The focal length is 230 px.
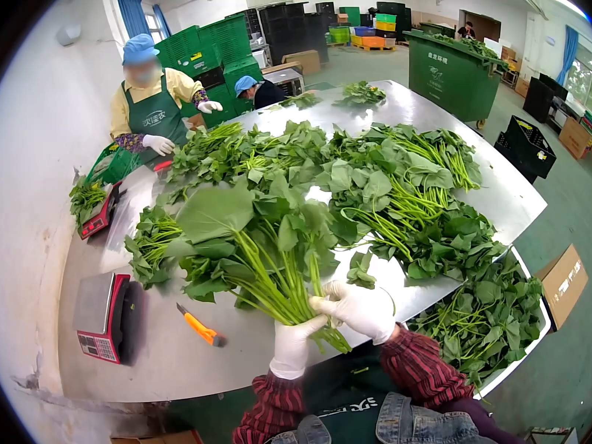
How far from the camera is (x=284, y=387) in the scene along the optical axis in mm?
298

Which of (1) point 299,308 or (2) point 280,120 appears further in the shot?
(2) point 280,120

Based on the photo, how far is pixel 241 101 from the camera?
2.312 metres

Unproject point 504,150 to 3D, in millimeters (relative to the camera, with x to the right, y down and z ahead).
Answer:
(2200, -824, 1568)

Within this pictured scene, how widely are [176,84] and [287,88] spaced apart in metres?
2.205

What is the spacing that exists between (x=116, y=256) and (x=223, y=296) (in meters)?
0.595

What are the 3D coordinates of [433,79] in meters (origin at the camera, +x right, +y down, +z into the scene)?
(1.556, -1.719, 1.913)

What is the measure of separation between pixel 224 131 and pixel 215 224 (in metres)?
0.861

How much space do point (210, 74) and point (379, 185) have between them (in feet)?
7.728

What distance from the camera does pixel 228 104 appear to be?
230.7 centimetres

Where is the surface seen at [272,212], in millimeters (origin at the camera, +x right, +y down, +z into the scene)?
(-34, -14, 332)

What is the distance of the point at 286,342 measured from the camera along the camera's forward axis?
0.322 metres

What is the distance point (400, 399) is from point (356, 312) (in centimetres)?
16.9

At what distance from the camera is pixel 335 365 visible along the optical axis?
496mm

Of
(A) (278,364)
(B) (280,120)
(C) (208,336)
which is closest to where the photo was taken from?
(A) (278,364)

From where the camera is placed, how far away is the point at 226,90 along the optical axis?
85.60 inches

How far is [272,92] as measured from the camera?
1.905 m

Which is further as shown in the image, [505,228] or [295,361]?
[505,228]

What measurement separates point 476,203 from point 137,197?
1.560 metres

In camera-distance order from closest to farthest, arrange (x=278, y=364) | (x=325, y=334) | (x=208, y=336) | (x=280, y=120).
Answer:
(x=278, y=364), (x=325, y=334), (x=208, y=336), (x=280, y=120)

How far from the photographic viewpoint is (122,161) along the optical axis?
54.32 inches

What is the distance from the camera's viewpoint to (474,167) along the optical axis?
2.178ft

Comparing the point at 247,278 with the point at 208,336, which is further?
the point at 208,336
